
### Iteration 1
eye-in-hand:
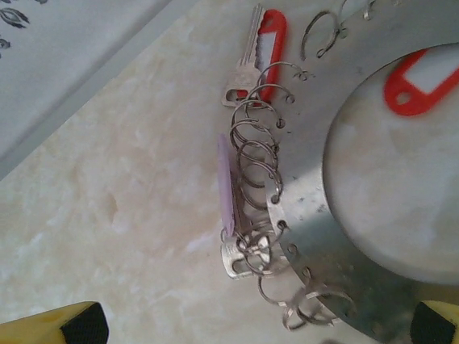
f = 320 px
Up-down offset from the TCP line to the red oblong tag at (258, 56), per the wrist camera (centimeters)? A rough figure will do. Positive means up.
+7

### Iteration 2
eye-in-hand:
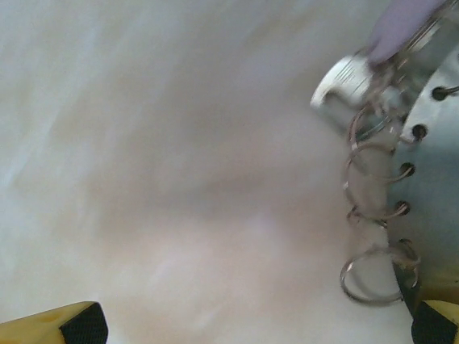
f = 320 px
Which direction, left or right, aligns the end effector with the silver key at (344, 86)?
right
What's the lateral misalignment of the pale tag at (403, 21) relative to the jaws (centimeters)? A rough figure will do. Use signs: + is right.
+4
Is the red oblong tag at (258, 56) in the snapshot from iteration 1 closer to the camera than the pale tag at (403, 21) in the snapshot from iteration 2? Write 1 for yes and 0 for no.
0

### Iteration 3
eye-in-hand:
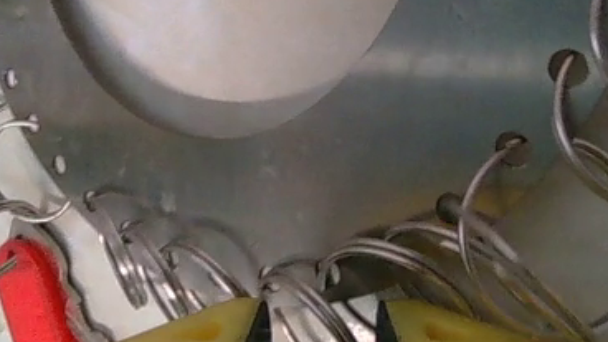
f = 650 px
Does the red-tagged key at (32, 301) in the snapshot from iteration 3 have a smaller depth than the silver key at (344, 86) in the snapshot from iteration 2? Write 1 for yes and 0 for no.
0
